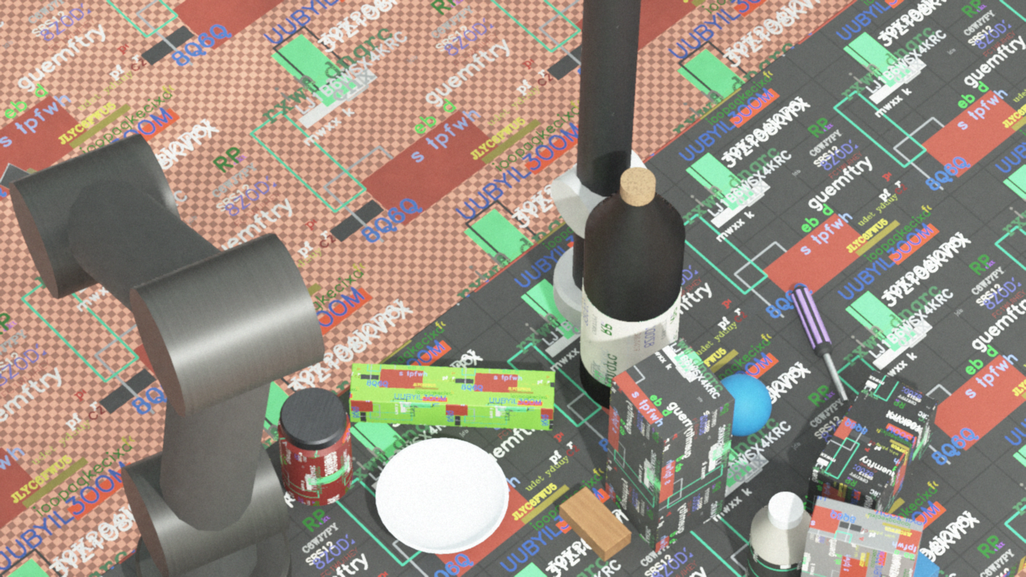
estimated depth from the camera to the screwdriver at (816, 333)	3.4 m.
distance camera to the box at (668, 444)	3.2 m.
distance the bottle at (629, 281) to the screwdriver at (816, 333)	0.3 m.
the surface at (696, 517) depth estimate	3.3 m.
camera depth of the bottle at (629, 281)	3.2 m.
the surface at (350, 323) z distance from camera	4.5 m.
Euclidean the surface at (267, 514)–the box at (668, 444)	0.3 m.
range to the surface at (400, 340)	4.5 m.
